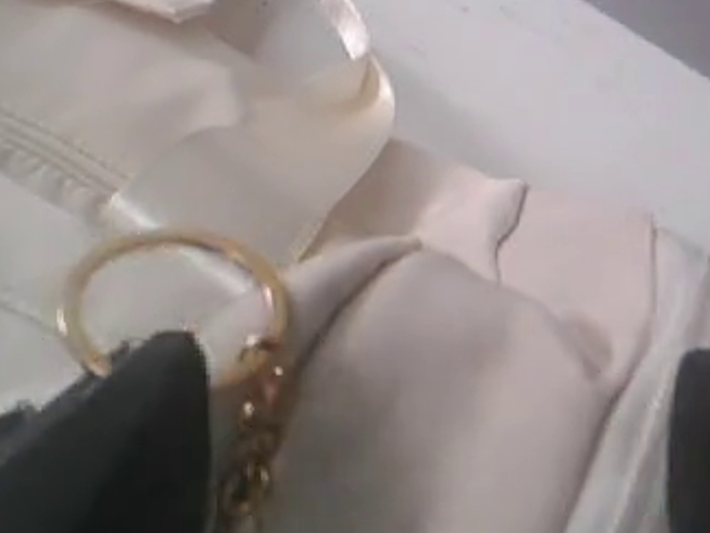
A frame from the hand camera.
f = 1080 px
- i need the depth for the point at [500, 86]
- 17.4 inches
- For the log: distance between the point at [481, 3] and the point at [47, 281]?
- 10.2 inches
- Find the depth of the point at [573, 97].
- 17.7 inches
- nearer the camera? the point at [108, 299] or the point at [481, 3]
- The point at [108, 299]
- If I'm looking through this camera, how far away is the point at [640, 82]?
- 18.2 inches
